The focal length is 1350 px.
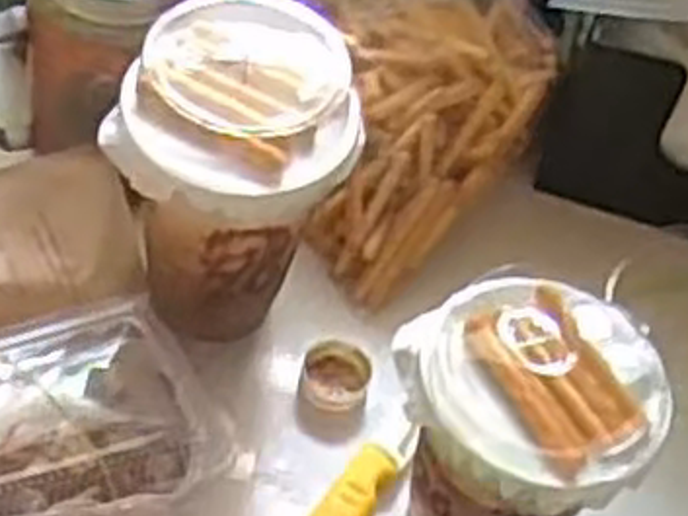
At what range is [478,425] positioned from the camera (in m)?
0.478

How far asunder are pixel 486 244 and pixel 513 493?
20.1 centimetres

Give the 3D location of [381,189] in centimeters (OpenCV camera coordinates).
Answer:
(1.7, -3.1, 62.7)

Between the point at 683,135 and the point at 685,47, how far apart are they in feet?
0.134

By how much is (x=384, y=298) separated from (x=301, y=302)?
39 mm

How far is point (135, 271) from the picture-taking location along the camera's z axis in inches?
23.09

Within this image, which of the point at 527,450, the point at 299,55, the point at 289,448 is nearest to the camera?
the point at 527,450

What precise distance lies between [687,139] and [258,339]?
0.728ft

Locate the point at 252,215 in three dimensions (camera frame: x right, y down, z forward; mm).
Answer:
(-35, -16, 510)

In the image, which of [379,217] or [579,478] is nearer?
[579,478]

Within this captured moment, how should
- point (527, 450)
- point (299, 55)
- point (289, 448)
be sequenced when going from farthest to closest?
point (289, 448)
point (299, 55)
point (527, 450)

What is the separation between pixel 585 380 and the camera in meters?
0.493

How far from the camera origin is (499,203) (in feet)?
2.162

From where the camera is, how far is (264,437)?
1.907 ft

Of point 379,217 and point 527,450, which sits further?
point 379,217

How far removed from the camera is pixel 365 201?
62.7 cm

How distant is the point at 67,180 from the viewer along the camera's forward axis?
2.003ft

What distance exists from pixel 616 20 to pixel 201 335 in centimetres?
24.2

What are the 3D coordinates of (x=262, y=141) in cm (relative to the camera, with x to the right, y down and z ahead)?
(-3.1, -4.4, 50.7)

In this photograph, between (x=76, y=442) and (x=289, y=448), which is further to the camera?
(x=289, y=448)

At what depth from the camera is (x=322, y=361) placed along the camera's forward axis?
597 mm

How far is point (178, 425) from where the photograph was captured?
0.511m

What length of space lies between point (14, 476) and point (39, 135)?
7.87 inches
